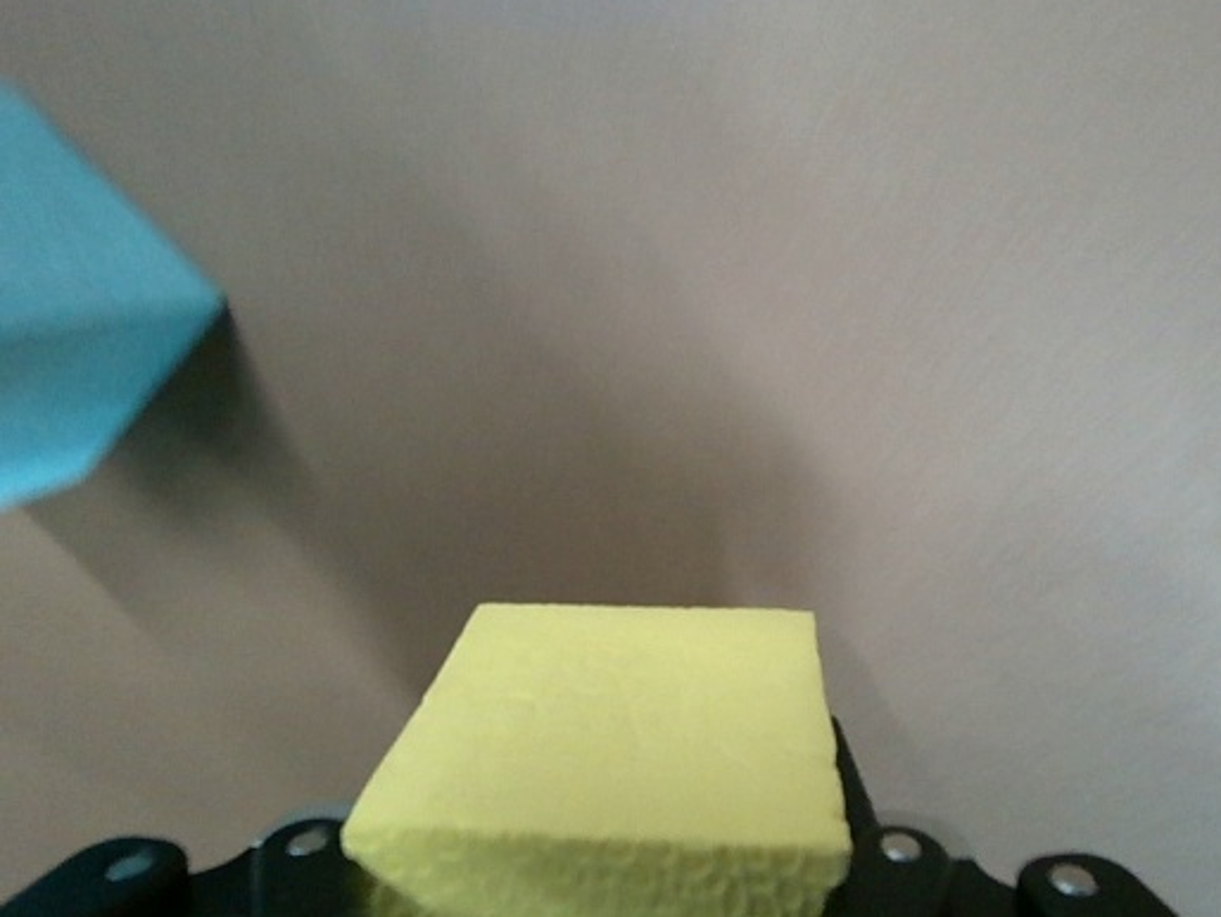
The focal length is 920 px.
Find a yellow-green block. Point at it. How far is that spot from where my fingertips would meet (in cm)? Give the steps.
Where the fingertips would meet: at (633, 788), depth ≈ 16.4 cm
Yellow-green block: at (602, 811), depth ≈ 10.9 cm
Ahead = object depth - fingertip depth = 10.9 - 16.4 = -5.5 cm
Right of the fingertips ≈ 0.0 cm
Down from the fingertips ≈ -1.8 cm
Total distance = √(ahead² + right² + down²) = √((-5.5)² + 0.0² + (-1.8)²) = 5.8 cm
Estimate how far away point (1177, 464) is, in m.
0.176
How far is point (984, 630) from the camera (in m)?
0.189
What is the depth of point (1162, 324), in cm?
17.1
